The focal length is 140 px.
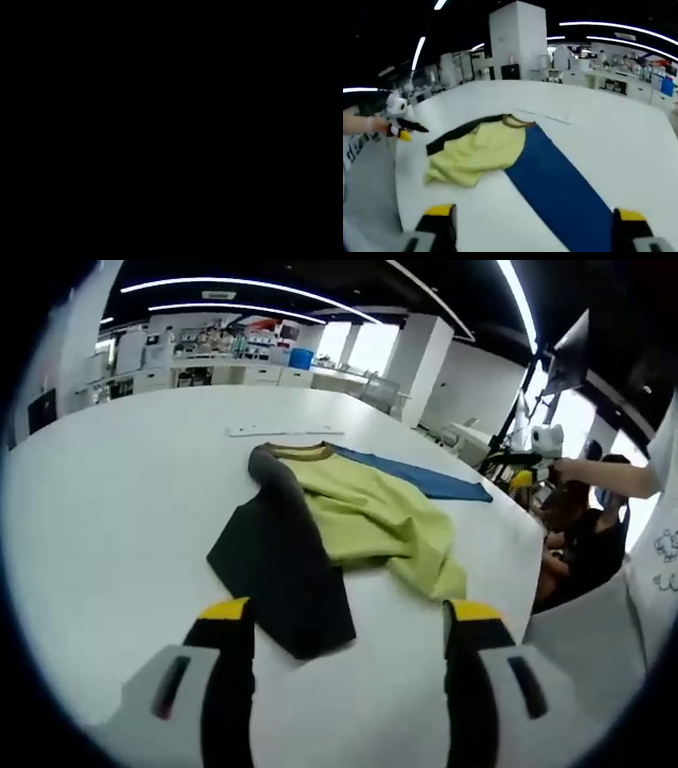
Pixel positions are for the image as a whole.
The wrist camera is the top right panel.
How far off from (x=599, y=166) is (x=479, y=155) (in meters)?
0.294

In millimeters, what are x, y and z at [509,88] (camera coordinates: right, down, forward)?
(-9, -303, 1080)

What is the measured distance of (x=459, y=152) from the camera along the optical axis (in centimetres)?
35.8

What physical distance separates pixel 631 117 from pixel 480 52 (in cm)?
713.4

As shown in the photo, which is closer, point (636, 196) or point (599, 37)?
point (636, 196)

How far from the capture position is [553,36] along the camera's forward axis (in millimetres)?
5560

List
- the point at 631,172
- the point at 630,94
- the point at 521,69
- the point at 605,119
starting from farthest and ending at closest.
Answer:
1. the point at 521,69
2. the point at 630,94
3. the point at 605,119
4. the point at 631,172

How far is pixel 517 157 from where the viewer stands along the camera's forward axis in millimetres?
326

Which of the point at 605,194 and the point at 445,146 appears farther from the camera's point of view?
the point at 445,146

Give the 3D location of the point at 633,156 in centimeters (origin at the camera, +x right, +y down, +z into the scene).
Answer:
(32.6, 7.1, 24.7)

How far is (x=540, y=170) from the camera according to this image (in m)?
0.279

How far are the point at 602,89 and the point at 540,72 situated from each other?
92.56 inches

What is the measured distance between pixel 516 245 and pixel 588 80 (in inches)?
107.39

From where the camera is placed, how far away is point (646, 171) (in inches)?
7.53

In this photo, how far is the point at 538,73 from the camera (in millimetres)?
3134

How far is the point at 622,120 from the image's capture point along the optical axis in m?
0.420

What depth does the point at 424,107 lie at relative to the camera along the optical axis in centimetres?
117.6
